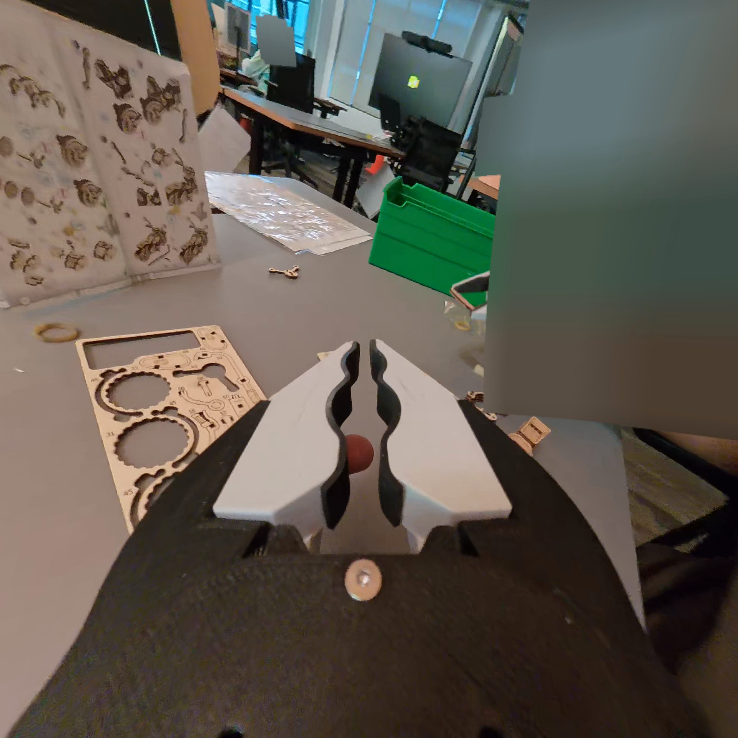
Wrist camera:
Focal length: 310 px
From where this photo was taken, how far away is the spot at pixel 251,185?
57.9 cm
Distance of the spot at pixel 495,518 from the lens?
6.4 cm
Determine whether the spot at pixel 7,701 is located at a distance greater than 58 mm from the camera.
yes
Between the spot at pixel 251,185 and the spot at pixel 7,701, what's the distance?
66.5 cm
